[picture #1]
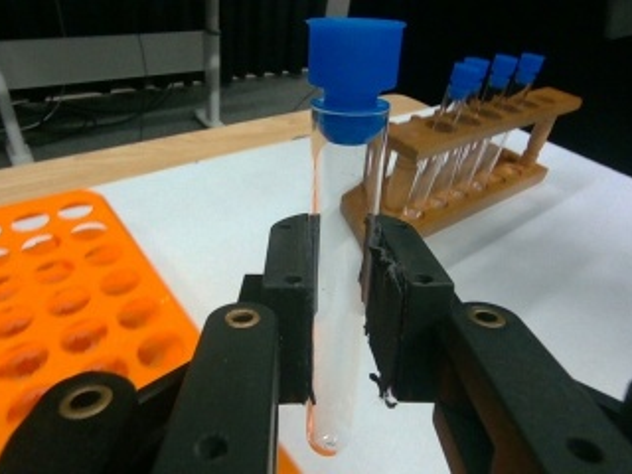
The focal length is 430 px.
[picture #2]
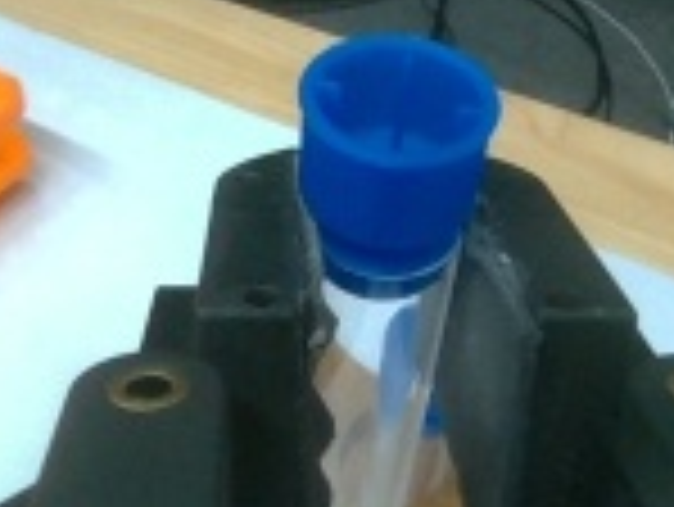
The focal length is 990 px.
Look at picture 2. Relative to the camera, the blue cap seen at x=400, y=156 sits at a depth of seven centimetres.
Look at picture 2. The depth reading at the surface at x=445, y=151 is seven centimetres.
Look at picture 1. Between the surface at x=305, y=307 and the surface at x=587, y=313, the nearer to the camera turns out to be the surface at x=305, y=307.
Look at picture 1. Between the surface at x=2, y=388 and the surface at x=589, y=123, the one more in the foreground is the surface at x=2, y=388.
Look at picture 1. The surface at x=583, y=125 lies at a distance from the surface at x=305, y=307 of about one hundred eight centimetres.
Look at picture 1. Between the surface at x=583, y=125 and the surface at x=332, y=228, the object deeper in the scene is the surface at x=583, y=125.
